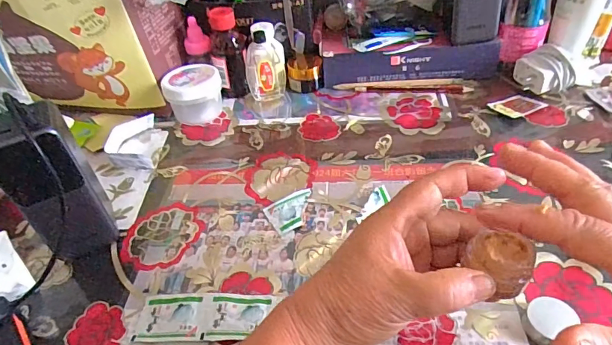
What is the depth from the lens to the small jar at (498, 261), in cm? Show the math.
Edges: (459, 261), (535, 261)
Actual size across the line of sight ~ 3.9 cm
Size in the image = 535 - 459 = 76 px
Focal length ~ 430 px
Depth = focal length * actual size / size in the image = 430 * 3.9 / 76 = 22.1 cm
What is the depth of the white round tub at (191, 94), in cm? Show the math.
Edges: (160, 86), (222, 86)
Actual size across the line of sight ~ 7.5 cm
Size in the image = 222 - 160 = 62 px
Depth = focal length * actual size / size in the image = 430 * 7.5 / 62 = 52.0 cm
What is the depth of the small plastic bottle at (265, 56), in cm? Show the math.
Edges: (262, 21), (267, 101)
Actual size across the line of sight ~ 9.9 cm
Size in the image = sqrt((267 - 262)**2 + (101 - 21)**2) = 80 px
Depth = focal length * actual size / size in the image = 430 * 9.9 / 80 = 53.2 cm
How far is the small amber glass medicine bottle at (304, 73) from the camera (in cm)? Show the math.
Edges: (304, 54), (304, 93)
Actual size across the line of sight ~ 5.2 cm
Size in the image = 93 - 54 = 39 px
Depth = focal length * actual size / size in the image = 430 * 5.2 / 39 = 57.3 cm
